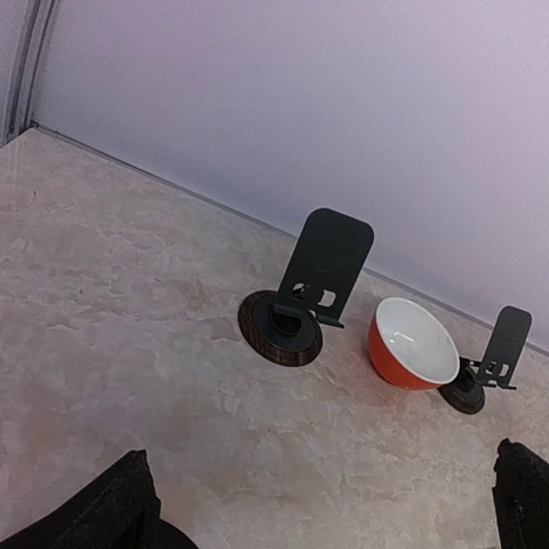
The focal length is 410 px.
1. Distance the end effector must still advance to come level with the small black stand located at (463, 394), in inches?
The small black stand located at (463, 394): 11.3 in.
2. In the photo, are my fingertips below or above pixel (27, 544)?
The fingertips appear above pixel (27, 544) in the photo.
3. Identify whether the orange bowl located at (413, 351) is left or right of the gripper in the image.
The orange bowl located at (413, 351)? right.
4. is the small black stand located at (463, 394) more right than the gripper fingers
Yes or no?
yes
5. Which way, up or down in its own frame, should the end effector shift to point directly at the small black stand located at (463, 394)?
The gripper should go down.
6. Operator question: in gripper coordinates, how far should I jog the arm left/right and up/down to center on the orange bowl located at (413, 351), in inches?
It's 4.4 in right and 7.7 in down.
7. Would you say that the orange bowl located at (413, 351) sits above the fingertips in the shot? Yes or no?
Yes.
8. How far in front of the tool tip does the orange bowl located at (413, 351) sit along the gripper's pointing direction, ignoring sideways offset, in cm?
31.2 cm from the fingertips.
